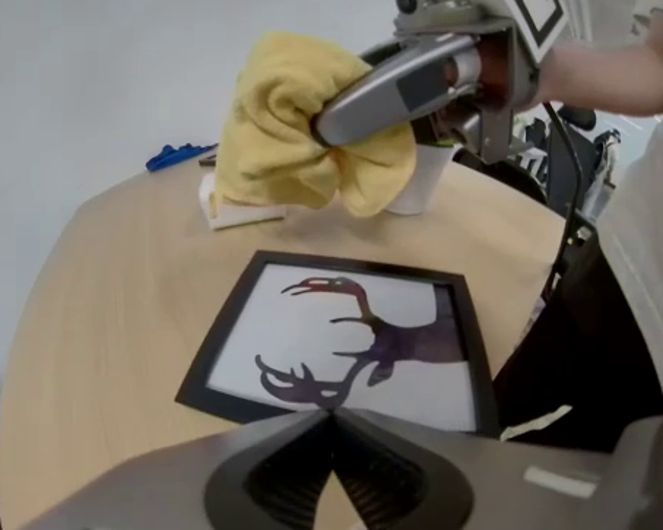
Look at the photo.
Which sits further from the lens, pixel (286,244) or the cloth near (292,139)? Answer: pixel (286,244)
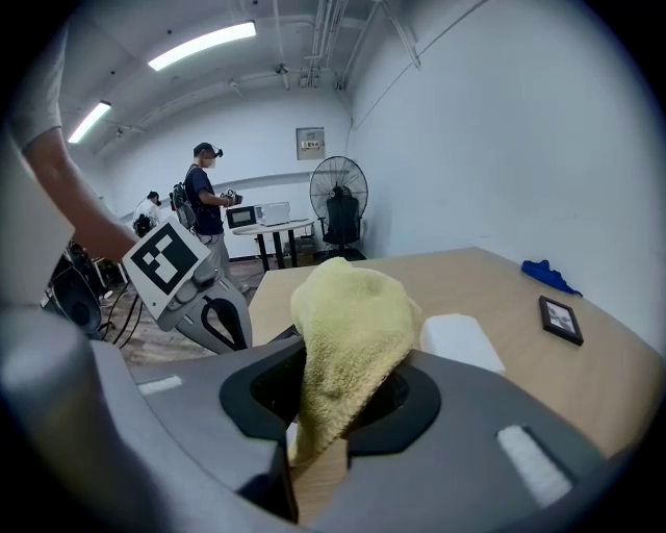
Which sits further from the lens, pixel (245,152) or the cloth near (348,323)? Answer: pixel (245,152)
